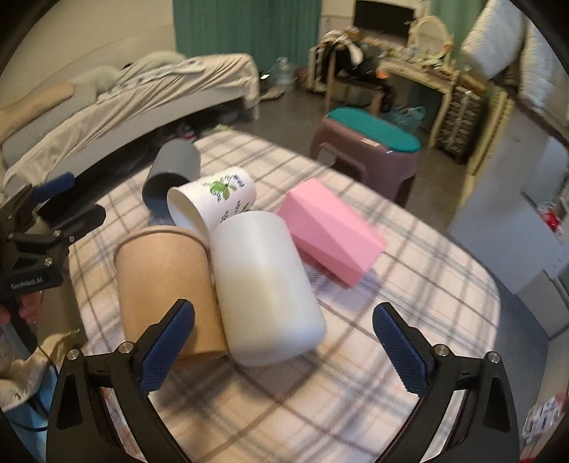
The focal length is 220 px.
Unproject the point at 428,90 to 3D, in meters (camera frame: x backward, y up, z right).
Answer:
(-1.358, 1.393, 1.350)

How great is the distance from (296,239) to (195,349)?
0.432 ft

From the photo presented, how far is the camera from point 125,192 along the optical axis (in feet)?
0.969

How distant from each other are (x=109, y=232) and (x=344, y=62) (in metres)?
1.733

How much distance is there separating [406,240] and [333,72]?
5.428 ft

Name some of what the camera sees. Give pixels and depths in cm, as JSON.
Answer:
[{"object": "brown paper cup", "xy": [166, 285], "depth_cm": 11.9}, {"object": "pink angular cup", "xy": [327, 231], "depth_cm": 18.1}, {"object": "plain white cup", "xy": [264, 288], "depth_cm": 12.9}]

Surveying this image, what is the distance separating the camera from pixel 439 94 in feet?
4.249

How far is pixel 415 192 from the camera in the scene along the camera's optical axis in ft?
3.782

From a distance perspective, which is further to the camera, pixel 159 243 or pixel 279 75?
pixel 279 75

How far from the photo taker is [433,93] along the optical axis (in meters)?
1.337

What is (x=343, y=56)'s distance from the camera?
1.134m

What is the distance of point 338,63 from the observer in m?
1.210

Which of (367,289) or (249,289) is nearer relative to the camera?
(249,289)

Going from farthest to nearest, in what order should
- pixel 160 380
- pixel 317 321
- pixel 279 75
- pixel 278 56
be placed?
pixel 278 56 → pixel 279 75 → pixel 317 321 → pixel 160 380

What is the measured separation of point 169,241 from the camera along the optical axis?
0.446 feet

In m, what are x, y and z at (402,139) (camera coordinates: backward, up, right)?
(-0.538, 0.299, 0.352)

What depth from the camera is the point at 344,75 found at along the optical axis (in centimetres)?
130.5

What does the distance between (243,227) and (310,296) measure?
0.067 meters
